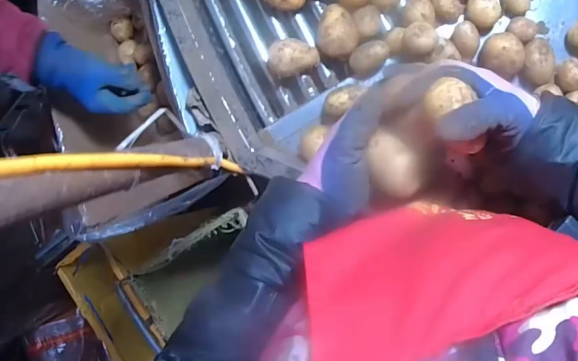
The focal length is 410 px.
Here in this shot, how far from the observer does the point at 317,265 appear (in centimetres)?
27.2

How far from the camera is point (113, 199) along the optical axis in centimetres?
64.3

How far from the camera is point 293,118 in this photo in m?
0.52

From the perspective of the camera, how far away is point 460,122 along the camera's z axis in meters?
0.29

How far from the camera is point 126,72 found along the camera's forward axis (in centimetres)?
52.9

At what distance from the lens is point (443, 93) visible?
0.30m

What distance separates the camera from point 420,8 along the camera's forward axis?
41.6cm

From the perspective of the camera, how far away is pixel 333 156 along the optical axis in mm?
377

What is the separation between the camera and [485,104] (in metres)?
0.29

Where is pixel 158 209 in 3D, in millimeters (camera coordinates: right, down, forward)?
(-188, 44, 560)
